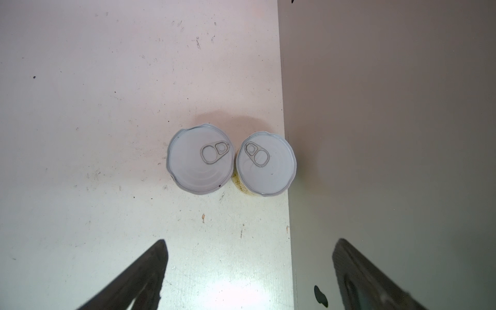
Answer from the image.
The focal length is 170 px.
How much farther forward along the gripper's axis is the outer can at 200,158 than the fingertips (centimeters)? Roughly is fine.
11 centimeters
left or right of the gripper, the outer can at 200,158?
left
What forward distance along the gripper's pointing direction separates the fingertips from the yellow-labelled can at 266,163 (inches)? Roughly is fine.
5 inches
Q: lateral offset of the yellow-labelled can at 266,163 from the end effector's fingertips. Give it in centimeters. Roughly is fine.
right 2 centimeters
